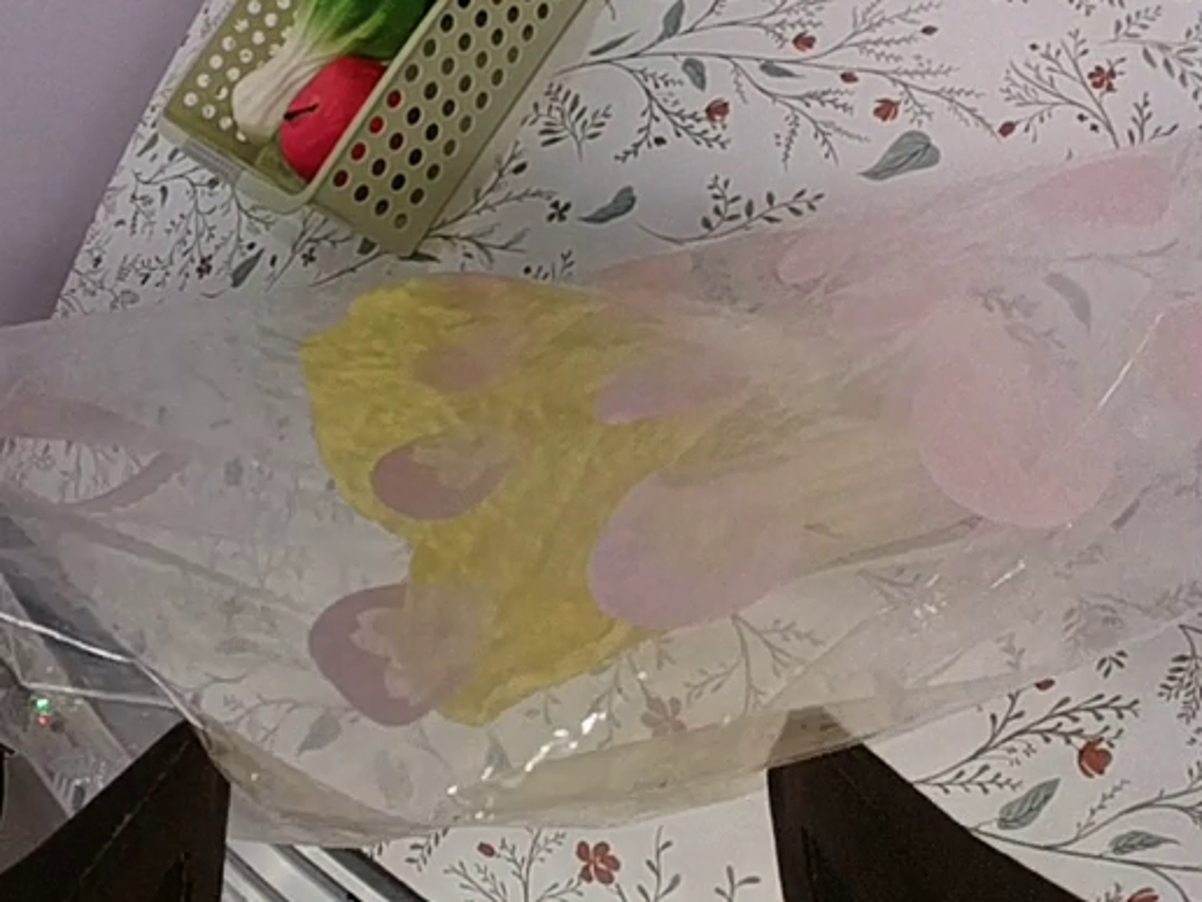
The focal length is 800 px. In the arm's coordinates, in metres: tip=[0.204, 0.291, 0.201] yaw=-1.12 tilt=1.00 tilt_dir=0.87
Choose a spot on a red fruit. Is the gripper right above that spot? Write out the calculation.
Red fruit: at (336, 92)
Where the gripper would land: (801, 699)
Offset right in the picture ≈ -0.161 m
Offset up in the picture ≈ 0.289 m
Picture right, in the arm's axes = (cos(yaw), sin(yaw)) = (cos(-1.12), sin(-1.12)) = (0.436, -0.900)
Picture up, in the arm's axes = (-sin(yaw), cos(yaw)) = (0.900, 0.436)
Move = offset right · picture right + offset up · picture up = -0.161 · (0.436, -0.900) + 0.289 · (0.900, 0.436) = (0.190, 0.271) m
Target = tip + move = (0.204, 0.291) + (0.190, 0.271) = (0.394, 0.562) m
Length of the move = √(0.190² + 0.271²) = 0.331 m
Lined up (within 0.02 m)? 0.331 ≥ 0.02, so no
